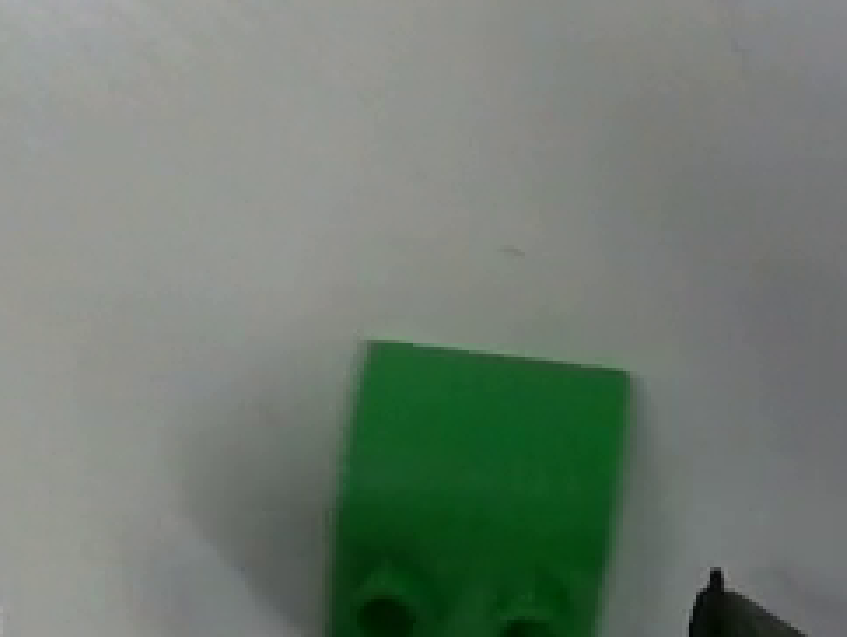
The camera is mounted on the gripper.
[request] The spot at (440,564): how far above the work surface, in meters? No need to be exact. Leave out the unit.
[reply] 0.02
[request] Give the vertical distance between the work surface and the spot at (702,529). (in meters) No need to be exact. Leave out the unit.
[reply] 0.00
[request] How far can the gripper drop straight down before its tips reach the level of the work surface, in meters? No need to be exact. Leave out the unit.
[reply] 0.03
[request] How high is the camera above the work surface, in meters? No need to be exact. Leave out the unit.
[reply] 0.15
